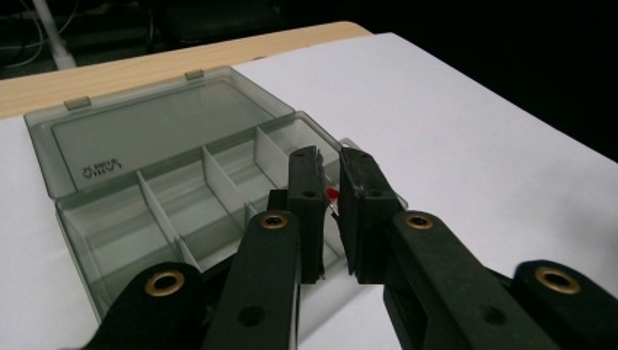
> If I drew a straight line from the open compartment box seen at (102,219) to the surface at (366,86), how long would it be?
12.8 inches
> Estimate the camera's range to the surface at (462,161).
13.6 inches
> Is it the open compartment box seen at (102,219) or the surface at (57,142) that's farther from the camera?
the surface at (57,142)
